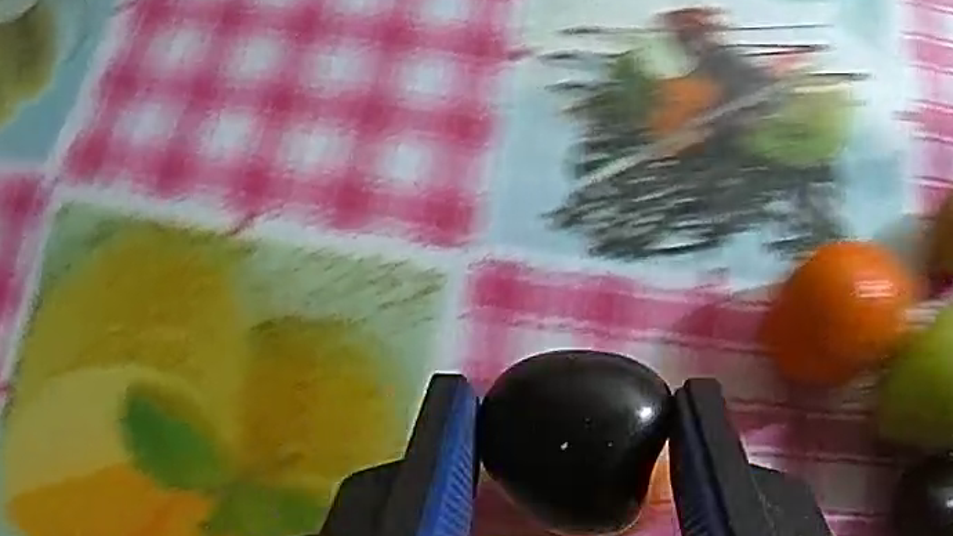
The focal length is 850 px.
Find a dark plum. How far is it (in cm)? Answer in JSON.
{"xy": [575, 462], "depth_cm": 11.5}
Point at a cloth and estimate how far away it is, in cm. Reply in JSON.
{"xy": [330, 6], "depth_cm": 24.6}
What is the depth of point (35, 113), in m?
0.222
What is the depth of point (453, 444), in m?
0.102
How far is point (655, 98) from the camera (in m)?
0.242
